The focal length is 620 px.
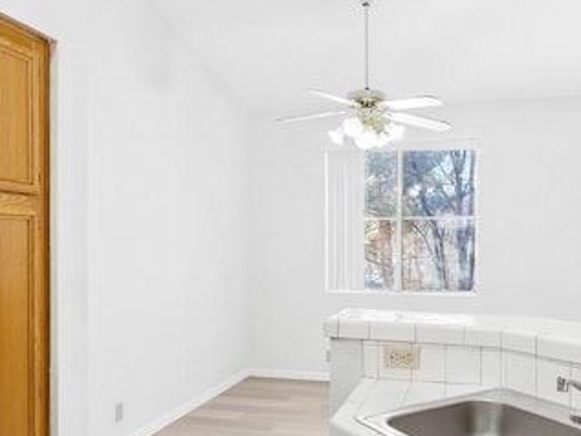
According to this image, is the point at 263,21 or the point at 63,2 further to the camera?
the point at 263,21

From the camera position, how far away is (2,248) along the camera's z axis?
7.20 ft

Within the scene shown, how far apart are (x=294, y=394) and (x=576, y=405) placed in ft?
12.8

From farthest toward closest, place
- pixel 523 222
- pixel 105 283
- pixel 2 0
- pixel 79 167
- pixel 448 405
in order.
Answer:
pixel 523 222 > pixel 105 283 > pixel 79 167 > pixel 2 0 > pixel 448 405

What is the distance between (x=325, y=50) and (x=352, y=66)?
31 cm

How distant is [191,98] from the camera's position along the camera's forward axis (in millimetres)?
4957

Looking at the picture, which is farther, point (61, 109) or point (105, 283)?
point (105, 283)

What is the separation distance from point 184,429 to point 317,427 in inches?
36.7

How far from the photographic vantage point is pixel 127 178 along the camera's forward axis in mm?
4037

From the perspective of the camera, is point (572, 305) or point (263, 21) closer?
point (263, 21)

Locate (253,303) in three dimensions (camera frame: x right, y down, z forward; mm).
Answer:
(-347, 837, 6096)

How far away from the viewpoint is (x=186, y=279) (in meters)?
4.80

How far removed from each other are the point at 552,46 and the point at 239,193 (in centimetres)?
296

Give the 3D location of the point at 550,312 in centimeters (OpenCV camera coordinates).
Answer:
(228, 83, 529)

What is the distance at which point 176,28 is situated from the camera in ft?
15.1

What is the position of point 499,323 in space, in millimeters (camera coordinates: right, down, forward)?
(678, 342, 1965)

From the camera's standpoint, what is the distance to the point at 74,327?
251 centimetres

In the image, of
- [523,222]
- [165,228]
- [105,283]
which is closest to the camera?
[105,283]

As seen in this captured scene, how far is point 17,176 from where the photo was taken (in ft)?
7.44

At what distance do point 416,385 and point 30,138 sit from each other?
1611mm

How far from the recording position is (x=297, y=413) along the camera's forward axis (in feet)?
15.5

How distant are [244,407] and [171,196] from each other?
1748 millimetres

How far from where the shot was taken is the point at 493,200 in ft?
17.9
